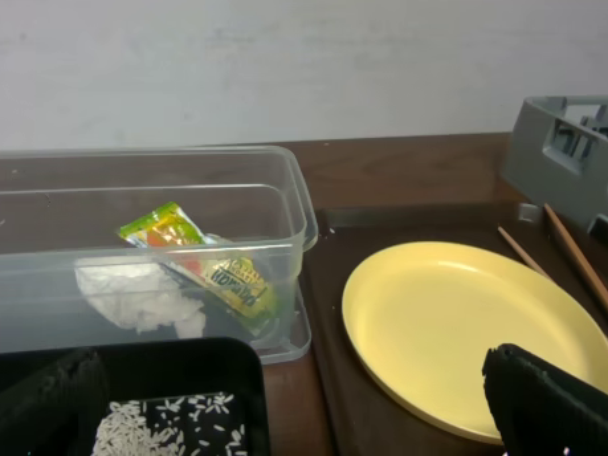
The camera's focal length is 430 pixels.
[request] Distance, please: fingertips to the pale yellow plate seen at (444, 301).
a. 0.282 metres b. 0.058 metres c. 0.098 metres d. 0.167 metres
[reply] a
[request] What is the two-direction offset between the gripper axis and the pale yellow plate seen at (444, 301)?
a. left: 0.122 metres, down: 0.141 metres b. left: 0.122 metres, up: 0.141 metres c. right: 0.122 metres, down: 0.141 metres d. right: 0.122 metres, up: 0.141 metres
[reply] c
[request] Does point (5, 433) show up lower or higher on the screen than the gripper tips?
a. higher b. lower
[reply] b
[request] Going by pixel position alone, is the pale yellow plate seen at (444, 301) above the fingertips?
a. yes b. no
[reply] a
